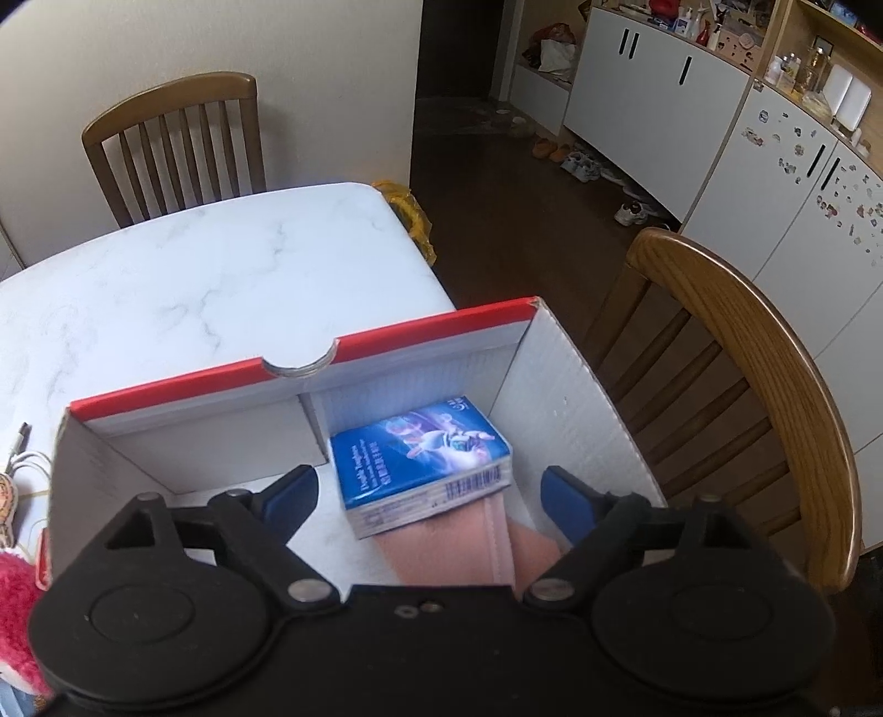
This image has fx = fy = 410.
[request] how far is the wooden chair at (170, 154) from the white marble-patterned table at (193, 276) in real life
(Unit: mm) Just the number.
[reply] 740
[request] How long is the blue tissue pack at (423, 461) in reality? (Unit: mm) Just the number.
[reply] 70
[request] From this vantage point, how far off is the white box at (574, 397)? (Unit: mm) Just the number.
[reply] 152
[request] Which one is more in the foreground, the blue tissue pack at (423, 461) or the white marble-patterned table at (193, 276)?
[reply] blue tissue pack
